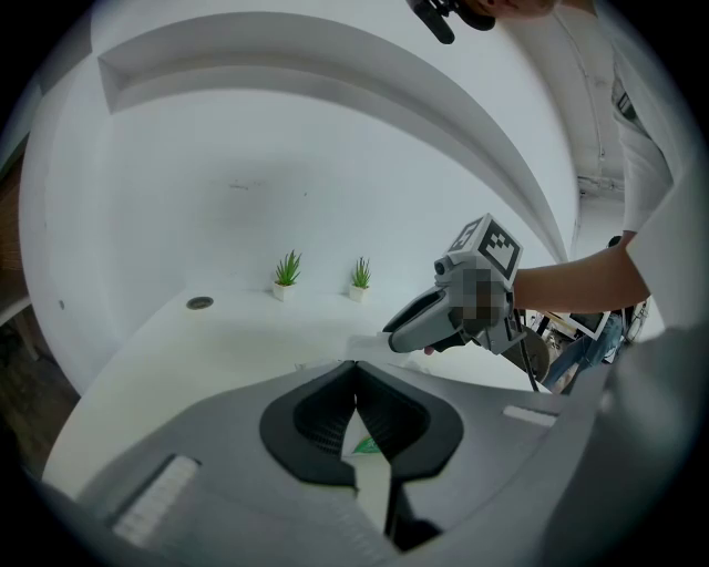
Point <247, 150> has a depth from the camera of 31.9 centimeters.
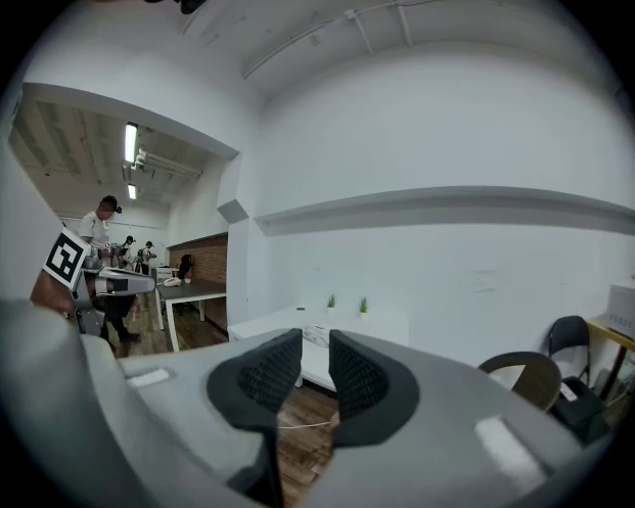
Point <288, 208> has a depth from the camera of 110.9 centimeters.
